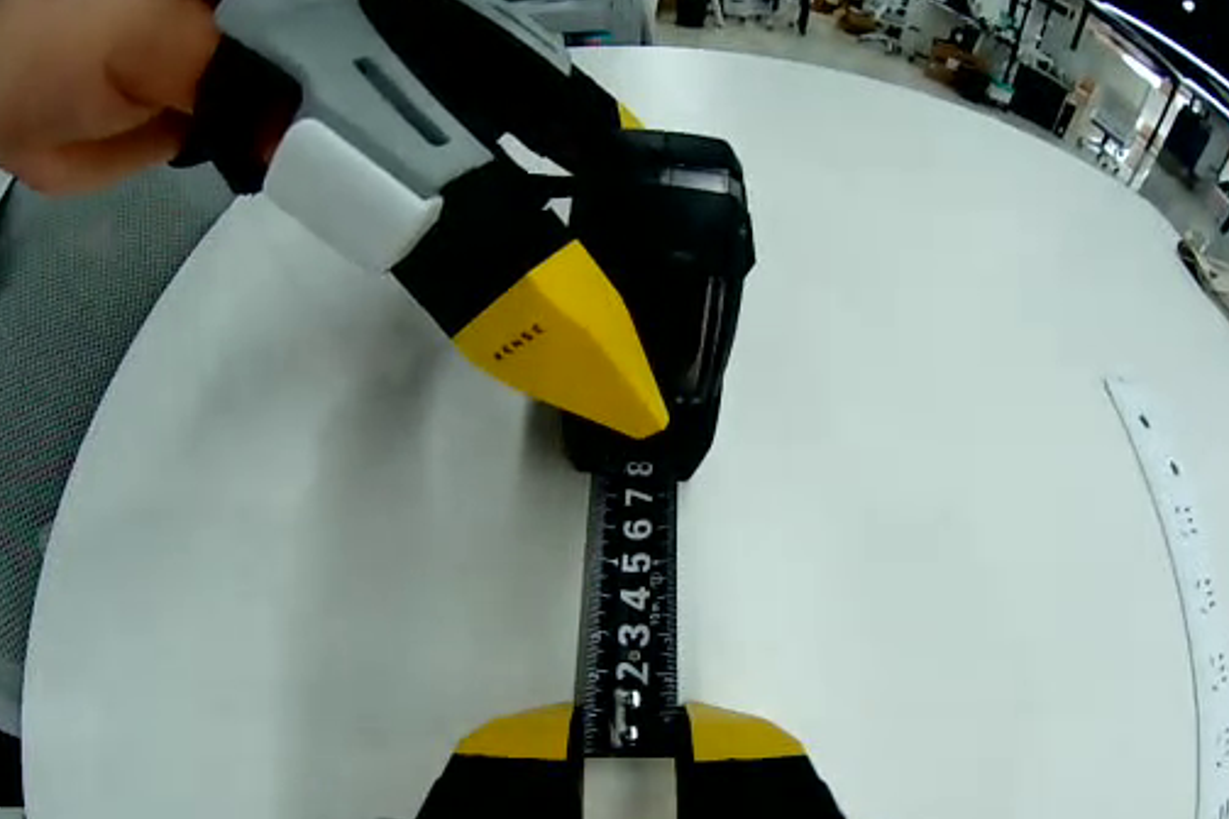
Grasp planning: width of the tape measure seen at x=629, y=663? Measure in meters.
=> Probably around 0.022m.
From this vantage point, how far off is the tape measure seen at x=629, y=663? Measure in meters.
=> It's about 0.117m away.
